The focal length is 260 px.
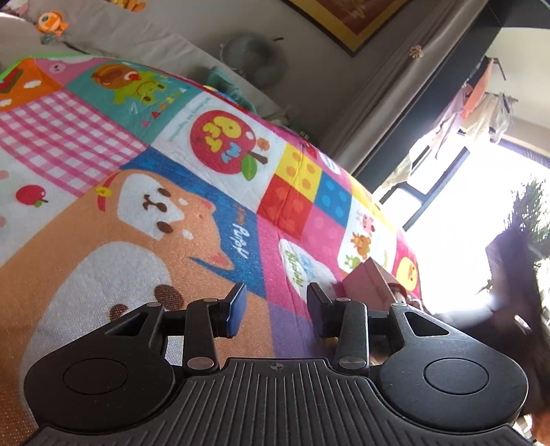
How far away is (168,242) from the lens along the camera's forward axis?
20.6 centimetres

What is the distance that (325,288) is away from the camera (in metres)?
0.367

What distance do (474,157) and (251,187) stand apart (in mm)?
2402

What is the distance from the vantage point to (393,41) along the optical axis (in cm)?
108.6

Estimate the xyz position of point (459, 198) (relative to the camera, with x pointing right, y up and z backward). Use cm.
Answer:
(200.6, 30.7, -226.5)

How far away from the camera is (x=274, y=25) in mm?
1018

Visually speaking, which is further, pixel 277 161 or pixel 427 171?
pixel 427 171

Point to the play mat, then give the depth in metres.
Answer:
[136,219], 0.198 metres

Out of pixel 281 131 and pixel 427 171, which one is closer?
pixel 281 131

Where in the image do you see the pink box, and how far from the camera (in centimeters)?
[369, 283], 36.5 centimeters

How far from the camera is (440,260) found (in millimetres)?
2223

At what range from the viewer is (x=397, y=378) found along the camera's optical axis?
0.052 meters

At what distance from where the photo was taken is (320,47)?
3.618ft

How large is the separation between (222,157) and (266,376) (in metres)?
0.385

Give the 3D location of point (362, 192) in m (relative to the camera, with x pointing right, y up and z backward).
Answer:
(0.223, 0.088, -0.632)

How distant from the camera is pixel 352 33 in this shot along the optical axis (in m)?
1.069

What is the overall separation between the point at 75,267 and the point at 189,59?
1.091 meters

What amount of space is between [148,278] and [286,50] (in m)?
1.322

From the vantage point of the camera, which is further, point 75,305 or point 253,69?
point 253,69
